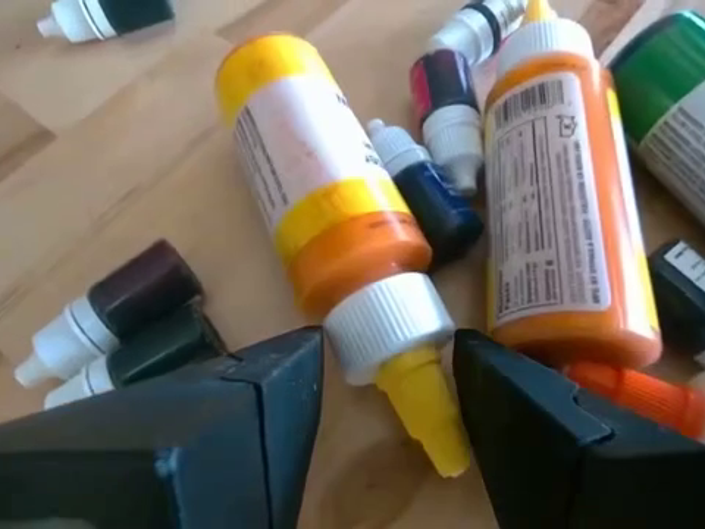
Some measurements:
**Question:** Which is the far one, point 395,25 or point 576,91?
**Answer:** point 395,25

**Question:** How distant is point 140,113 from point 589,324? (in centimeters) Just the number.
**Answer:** 15.6

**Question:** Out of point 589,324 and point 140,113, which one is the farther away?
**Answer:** point 140,113

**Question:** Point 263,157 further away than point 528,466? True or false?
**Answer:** True.

